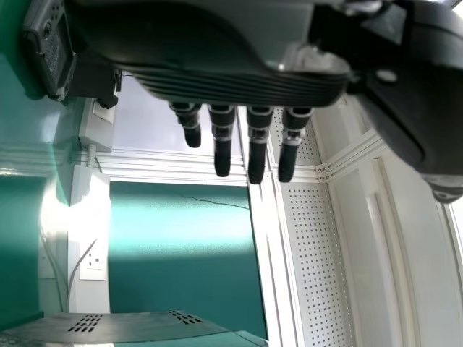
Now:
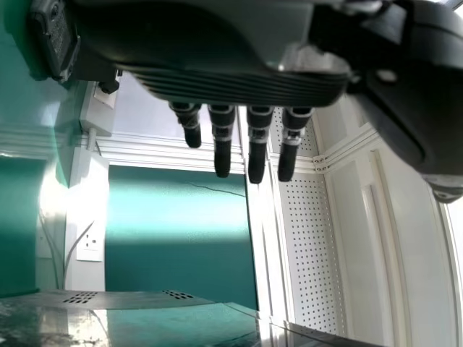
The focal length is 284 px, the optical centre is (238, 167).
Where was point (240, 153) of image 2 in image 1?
[242, 164]
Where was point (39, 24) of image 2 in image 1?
[32, 44]
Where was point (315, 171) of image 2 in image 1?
[318, 180]
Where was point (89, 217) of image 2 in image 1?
[91, 235]
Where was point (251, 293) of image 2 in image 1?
[258, 308]
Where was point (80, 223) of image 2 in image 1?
[82, 241]
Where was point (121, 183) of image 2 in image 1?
[123, 199]
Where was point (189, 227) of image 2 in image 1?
[193, 242]
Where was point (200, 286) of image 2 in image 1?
[206, 302]
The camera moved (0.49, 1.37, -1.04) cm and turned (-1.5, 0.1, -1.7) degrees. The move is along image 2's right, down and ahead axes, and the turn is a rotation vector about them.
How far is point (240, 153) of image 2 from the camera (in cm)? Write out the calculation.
Match in image 1: (242, 164)
Lens distortion: small
Corrected for the turn = (242, 164) rotated by (1.5, -0.1, 1.7) degrees = (242, 157)
Shift in y = 157 - 153 = 4 px, too small to triangulate
Depth by eye ≈ 79.9 cm
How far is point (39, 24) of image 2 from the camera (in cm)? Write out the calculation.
Match in image 1: (32, 44)
Lens distortion: too large to triangulate
Depth by eye ≈ 20.8 cm
